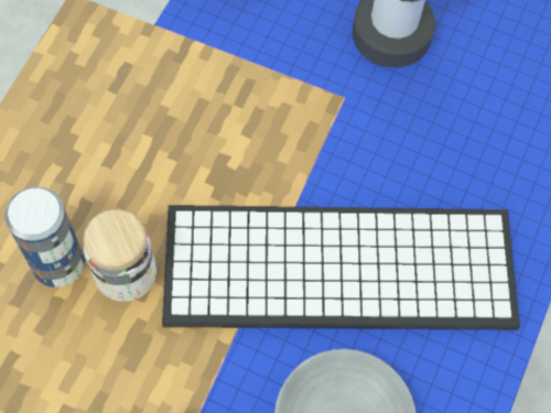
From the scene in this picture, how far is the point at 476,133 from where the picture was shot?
1.099 meters

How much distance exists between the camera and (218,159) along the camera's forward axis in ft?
3.530

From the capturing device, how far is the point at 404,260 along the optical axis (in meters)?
1.015

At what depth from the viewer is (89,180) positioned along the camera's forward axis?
3.482 ft

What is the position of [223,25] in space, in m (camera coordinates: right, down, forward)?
(-0.060, -0.209, 1.148)

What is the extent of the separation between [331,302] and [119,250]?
0.220 m

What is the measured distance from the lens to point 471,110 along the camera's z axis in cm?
111.1

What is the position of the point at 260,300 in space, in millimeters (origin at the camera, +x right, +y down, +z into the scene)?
(-15, 93, 993)

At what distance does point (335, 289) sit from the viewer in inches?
39.37

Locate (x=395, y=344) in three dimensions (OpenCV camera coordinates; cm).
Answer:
(12.0, 13.8, 99.6)

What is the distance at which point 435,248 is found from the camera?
1.021m

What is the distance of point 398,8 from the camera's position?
1.056 metres

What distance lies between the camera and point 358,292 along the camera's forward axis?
0.999 m
